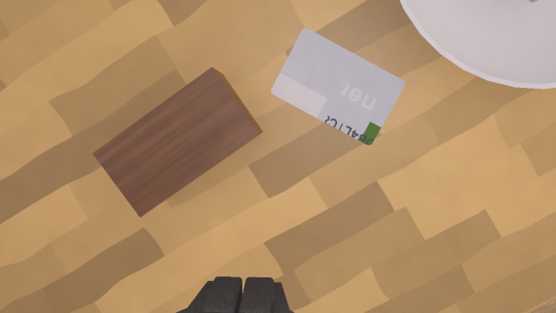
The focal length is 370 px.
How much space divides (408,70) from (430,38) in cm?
5.1

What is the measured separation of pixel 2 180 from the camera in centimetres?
29.0

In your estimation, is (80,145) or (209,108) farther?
(80,145)

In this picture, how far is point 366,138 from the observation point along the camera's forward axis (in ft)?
0.92

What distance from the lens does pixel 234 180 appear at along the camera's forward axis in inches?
11.25

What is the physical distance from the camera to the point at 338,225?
0.29 m

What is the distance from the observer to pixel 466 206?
28.4 cm

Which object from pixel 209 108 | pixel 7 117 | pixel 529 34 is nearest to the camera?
pixel 209 108

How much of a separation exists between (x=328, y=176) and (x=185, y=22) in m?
0.16

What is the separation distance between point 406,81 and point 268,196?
13.4 centimetres

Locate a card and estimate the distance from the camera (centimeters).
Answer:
(337, 86), 27.5 centimeters

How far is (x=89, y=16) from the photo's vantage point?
274 millimetres

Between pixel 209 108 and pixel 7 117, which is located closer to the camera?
pixel 209 108

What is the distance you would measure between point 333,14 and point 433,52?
79 mm

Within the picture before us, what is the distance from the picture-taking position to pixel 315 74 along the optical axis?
0.900 feet

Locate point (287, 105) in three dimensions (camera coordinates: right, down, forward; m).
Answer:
(0.007, -0.038, 0.278)

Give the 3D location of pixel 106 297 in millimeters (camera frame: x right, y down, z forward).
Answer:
(-138, 114, 299)

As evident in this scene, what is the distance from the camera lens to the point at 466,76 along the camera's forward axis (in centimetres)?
27.3

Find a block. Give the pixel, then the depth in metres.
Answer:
(178, 141), 0.242 metres
